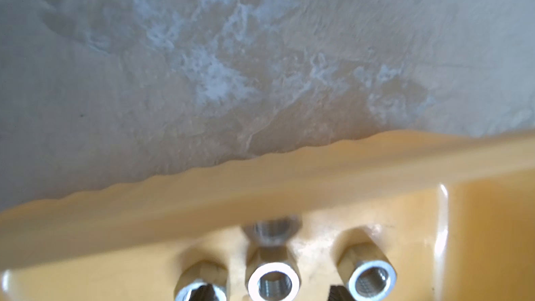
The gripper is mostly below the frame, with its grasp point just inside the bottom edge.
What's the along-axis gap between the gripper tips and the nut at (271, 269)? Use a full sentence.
Measured along the approach axis, the fingertips are short of the nut at (271, 269) by 0.01 m.
